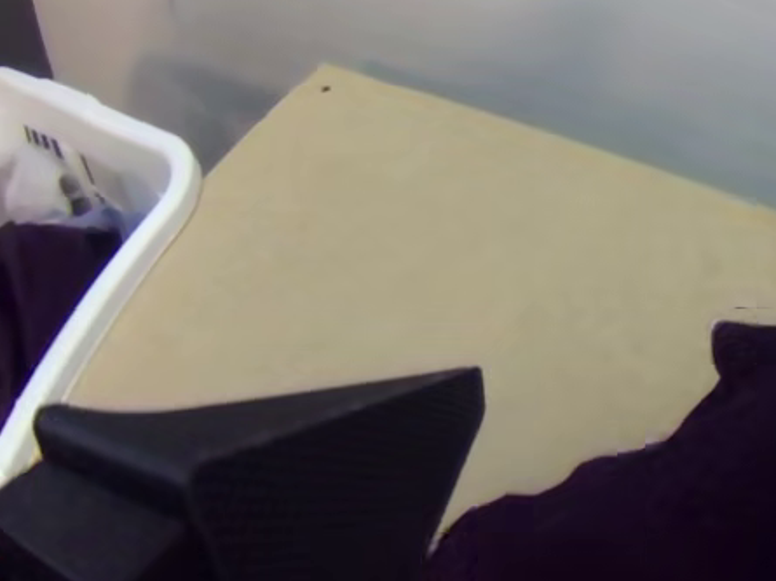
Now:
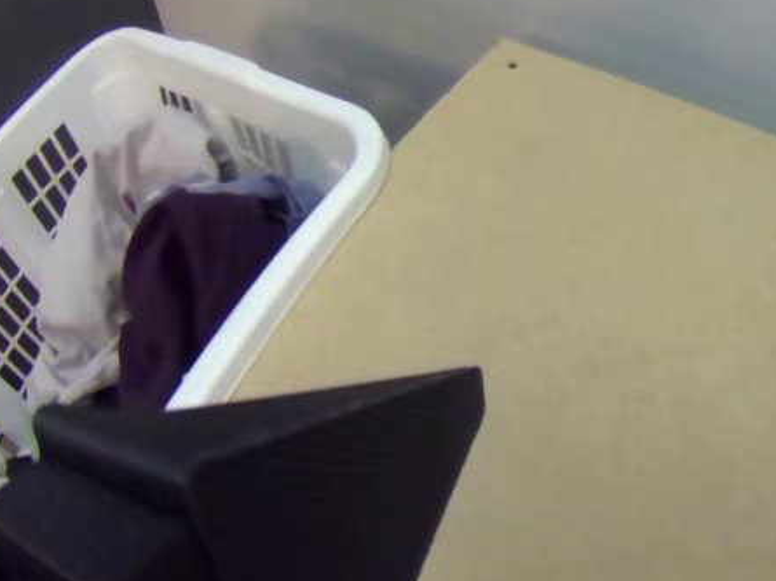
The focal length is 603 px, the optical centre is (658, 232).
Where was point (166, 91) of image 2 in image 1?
[29, 130]
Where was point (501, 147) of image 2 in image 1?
[305, 170]
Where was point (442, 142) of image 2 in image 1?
[257, 168]
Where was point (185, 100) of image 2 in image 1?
[45, 138]
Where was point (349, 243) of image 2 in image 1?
[159, 271]
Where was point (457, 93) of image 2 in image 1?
[272, 119]
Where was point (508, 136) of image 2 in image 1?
[313, 159]
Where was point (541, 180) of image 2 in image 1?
[339, 201]
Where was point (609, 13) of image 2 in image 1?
[441, 32]
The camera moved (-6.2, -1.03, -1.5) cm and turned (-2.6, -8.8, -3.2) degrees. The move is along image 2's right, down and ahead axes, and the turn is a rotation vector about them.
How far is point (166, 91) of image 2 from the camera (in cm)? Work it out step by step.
In image 1: (29, 130)
Lens distortion: too large to triangulate
Estimated depth ≈ 37.7 cm
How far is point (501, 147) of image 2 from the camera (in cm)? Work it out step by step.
In image 1: (305, 170)
Lens distortion: too large to triangulate
Estimated depth ≈ 35.5 cm
